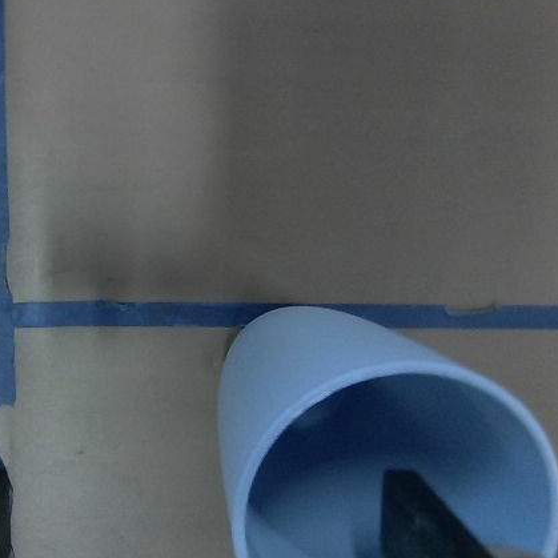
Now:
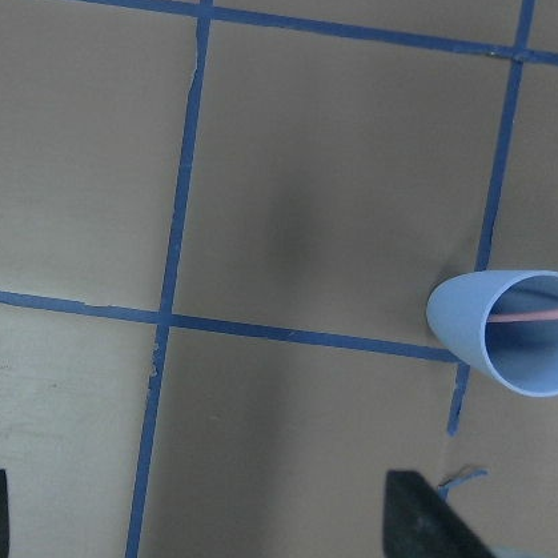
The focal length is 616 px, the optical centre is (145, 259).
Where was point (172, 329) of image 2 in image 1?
out of view
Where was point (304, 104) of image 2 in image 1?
out of view
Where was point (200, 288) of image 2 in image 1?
out of view
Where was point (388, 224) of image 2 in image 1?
out of view
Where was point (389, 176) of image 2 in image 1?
out of view
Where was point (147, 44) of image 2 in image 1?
out of view
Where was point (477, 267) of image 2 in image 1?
out of view
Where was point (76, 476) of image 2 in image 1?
out of view
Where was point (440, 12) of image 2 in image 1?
out of view
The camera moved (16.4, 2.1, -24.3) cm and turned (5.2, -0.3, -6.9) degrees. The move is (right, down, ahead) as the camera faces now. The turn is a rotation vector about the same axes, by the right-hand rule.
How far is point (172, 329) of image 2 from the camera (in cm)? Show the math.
Match in image 1: out of view, so can't triangulate
Estimated depth ≈ 48.7 cm
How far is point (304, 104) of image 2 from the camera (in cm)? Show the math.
Match in image 1: out of view, so can't triangulate
Estimated depth ≈ 47.4 cm
